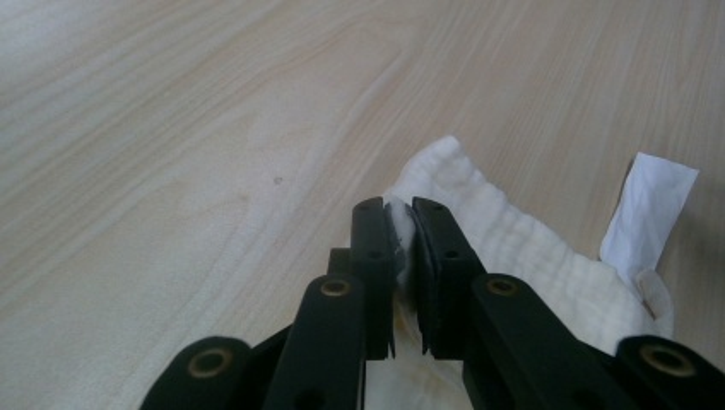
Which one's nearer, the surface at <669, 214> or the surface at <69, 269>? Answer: The surface at <69, 269>.
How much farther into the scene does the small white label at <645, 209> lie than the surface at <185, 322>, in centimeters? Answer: About 8.2 centimetres.
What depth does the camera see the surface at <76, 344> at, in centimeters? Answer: About 10.7 centimetres.
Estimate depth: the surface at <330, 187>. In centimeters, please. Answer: About 15.0 centimetres.
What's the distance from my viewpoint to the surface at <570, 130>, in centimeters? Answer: About 20.7 centimetres.
